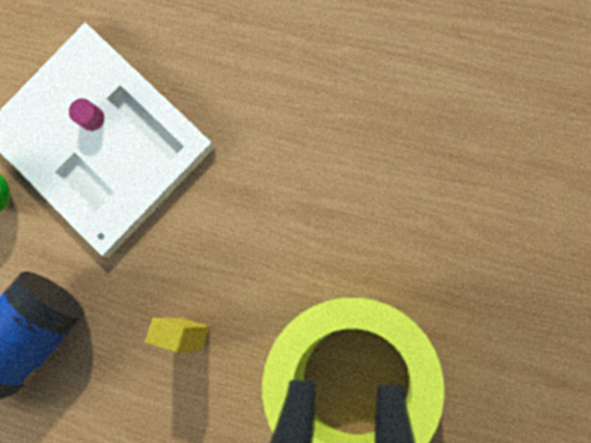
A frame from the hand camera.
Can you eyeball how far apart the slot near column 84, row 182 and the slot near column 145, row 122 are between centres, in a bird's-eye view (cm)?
6
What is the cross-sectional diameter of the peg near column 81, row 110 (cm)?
2
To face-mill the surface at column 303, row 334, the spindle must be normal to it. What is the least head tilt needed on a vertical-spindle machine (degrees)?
0
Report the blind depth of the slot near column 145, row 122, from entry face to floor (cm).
1
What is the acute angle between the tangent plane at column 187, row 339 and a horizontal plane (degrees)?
89
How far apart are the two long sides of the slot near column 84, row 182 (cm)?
2
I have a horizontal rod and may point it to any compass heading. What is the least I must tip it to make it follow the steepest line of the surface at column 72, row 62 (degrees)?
0
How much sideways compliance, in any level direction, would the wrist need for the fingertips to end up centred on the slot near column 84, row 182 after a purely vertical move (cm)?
25
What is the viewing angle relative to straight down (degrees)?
14
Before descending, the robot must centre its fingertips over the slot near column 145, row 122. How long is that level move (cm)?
24
